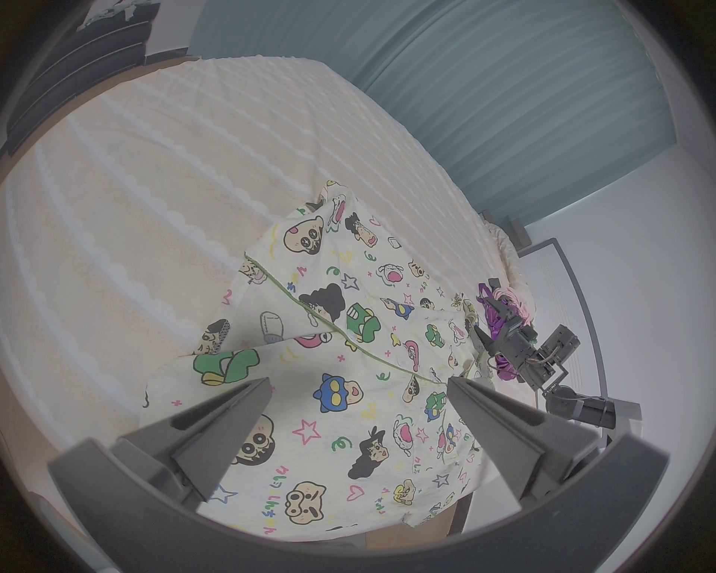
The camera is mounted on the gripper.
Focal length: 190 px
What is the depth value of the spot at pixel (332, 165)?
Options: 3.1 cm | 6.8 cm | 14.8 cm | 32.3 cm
32.3 cm
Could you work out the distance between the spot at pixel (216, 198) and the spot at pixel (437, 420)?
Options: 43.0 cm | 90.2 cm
43.0 cm
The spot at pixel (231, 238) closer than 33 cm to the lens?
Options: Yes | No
Yes
